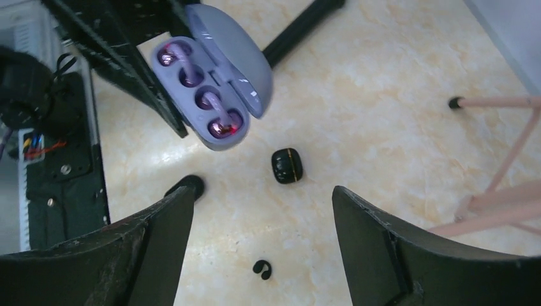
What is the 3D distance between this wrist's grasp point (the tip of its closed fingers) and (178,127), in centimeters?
5.9

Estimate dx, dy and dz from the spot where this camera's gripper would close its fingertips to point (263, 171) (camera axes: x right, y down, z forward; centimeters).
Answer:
(-0.8, 0.6, 28.0)

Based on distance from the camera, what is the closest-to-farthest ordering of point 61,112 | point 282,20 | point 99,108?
point 61,112
point 99,108
point 282,20

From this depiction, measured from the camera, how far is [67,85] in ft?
1.571

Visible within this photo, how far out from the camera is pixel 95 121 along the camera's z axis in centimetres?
46.8

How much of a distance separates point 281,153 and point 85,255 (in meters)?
0.358

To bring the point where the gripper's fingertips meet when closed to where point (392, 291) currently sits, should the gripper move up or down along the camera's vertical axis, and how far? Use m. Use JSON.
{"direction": "down", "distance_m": 0.019}

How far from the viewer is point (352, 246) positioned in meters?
0.116

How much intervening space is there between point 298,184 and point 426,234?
33.3 centimetres

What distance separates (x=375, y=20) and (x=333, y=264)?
17.25 inches

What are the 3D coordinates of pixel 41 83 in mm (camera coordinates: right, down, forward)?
(-307, -95, 366)

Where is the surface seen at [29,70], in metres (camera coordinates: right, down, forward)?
(-0.313, -0.110, 0.354)

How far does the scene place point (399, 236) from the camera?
3.28 inches

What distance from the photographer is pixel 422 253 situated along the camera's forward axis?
2.65 inches

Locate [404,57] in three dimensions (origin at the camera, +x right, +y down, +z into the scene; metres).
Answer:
(0.236, -0.172, 0.483)

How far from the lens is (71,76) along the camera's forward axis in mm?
485

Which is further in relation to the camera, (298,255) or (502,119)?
(502,119)

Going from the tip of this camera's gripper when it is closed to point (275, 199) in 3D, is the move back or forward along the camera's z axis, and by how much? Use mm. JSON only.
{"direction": "forward", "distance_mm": 266}

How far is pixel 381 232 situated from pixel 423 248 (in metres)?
0.018

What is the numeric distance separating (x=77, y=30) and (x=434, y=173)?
0.456m

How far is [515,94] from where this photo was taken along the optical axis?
454 mm

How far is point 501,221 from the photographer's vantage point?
0.229 meters

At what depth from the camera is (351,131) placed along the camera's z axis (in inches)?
17.48

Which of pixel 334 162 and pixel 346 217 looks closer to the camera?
pixel 346 217

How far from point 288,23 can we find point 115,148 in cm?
37.8

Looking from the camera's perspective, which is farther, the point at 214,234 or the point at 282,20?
the point at 282,20

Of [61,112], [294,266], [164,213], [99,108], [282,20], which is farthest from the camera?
[282,20]
